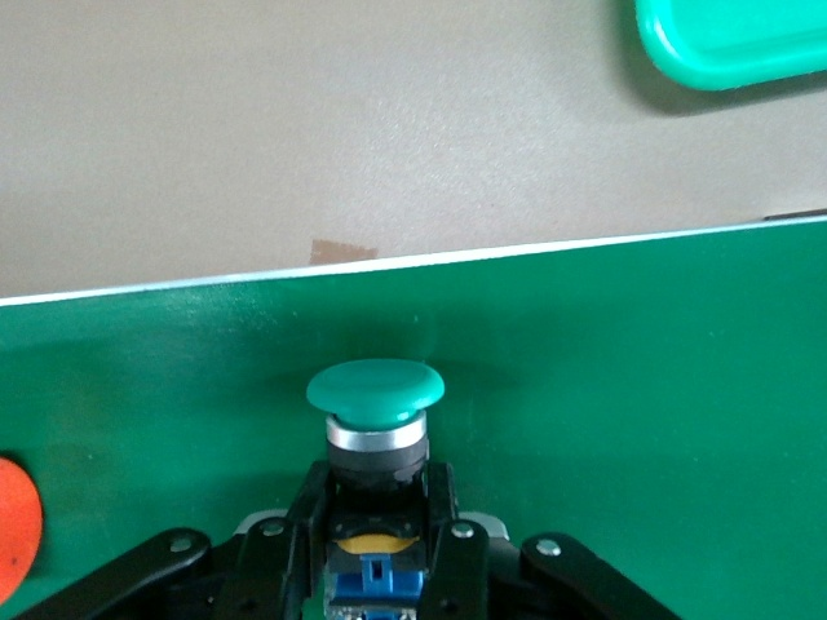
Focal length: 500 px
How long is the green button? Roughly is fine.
~4 cm

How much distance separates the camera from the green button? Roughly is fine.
~14 cm

